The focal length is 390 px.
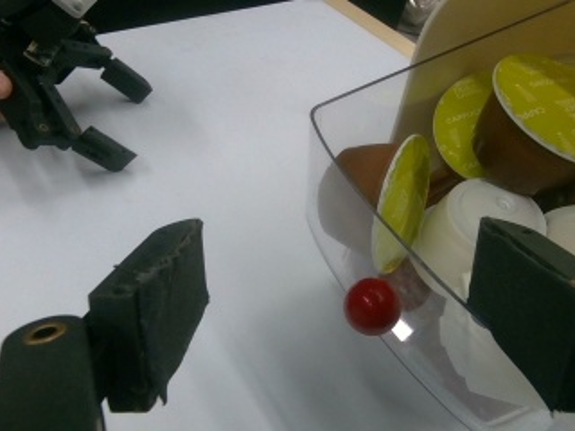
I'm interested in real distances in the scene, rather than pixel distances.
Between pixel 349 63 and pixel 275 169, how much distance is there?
0.689 ft

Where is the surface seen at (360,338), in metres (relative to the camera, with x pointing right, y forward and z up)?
(0.047, 0.249, -0.079)

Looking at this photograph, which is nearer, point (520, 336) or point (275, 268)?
point (520, 336)

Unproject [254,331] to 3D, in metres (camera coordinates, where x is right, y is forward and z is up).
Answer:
(-0.021, 0.246, -0.073)

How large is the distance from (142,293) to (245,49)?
1.480 feet

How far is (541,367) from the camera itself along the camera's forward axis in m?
0.07

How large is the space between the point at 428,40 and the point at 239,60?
0.34 metres

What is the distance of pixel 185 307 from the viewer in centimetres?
8.2

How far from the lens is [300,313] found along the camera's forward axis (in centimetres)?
25.7

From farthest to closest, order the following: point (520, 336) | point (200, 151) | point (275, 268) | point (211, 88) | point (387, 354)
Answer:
point (211, 88) → point (200, 151) → point (275, 268) → point (387, 354) → point (520, 336)

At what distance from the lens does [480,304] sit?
0.09 m

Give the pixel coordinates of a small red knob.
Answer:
(372, 306)

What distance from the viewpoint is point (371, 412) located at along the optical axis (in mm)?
222

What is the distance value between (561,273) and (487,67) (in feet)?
0.45

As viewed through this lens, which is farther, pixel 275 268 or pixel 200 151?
pixel 200 151

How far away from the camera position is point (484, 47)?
16.3 cm

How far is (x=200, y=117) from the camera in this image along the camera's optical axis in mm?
378

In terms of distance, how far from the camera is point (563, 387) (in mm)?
67
